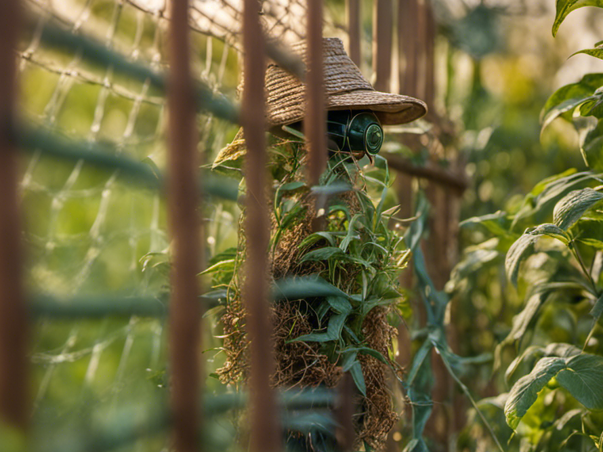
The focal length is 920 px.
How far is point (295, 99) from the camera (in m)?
1.39
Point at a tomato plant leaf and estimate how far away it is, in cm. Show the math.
Position in the image: (530, 389)
Opposite edges: (506, 421), (555, 356)
Size in pixels = √((555 - 506)² + (421 - 356)²) = 81 px
Physical size ≈ 13.0 cm
Depth = focal length × physical size / size in pixels = 920 × 13.0 / 81 = 147.7 cm
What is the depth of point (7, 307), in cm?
85.1
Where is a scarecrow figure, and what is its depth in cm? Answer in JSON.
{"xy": [328, 250], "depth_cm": 134.0}
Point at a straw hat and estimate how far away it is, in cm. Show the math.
Position in the image: (337, 96)
Opposite edges: (222, 148), (422, 101)
Size in pixels = √((422 - 222)² + (148 - 101)²) = 205 px
Physical size ≈ 31.7 cm
Depth = focal length × physical size / size in pixels = 920 × 31.7 / 205 = 142.3 cm
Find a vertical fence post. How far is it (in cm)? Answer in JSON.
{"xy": [405, 196], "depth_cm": 204.0}
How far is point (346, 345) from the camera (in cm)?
137.5
